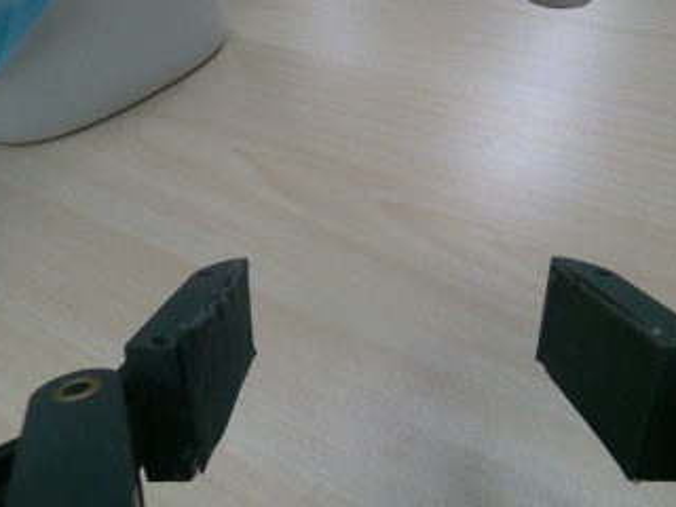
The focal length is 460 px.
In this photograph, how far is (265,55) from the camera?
0.300m

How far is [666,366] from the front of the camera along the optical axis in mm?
64

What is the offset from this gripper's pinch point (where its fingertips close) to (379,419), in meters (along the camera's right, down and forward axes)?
(0.001, 0.048, 0.038)

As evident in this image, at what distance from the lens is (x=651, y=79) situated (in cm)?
26.0

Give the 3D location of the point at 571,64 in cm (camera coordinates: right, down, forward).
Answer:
(14.3, -11.6, 27.4)

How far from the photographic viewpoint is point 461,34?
303mm

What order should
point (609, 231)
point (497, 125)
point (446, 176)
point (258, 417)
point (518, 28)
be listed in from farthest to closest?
point (518, 28)
point (497, 125)
point (446, 176)
point (609, 231)
point (258, 417)

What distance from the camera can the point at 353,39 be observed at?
1.007ft

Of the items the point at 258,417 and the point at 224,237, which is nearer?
the point at 258,417

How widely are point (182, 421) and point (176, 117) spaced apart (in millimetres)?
228

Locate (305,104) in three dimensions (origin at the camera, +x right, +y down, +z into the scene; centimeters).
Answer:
(-1.8, -8.5, 26.2)

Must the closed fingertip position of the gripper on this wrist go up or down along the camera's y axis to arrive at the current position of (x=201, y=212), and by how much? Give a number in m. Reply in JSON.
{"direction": "up", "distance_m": 0.025}

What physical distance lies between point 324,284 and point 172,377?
0.388 ft

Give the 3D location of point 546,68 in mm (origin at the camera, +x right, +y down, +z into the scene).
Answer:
(126, -112, 272)

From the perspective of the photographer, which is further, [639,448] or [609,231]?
[609,231]

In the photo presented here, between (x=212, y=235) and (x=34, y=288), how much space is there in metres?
0.074

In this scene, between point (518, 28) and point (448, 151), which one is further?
point (518, 28)

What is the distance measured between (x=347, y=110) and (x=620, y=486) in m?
0.209

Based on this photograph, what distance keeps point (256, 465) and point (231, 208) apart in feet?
0.377

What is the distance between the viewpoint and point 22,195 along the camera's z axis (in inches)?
9.01

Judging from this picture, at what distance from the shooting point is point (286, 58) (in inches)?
11.65

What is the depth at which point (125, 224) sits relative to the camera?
0.694 feet

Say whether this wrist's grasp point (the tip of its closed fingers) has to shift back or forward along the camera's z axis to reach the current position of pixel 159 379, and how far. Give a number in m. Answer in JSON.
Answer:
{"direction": "back", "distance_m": 0.044}

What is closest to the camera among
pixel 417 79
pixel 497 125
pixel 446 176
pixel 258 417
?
pixel 258 417

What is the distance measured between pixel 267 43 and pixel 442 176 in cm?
17.0

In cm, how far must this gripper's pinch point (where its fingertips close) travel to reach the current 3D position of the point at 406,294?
6.9

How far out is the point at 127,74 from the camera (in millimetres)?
256
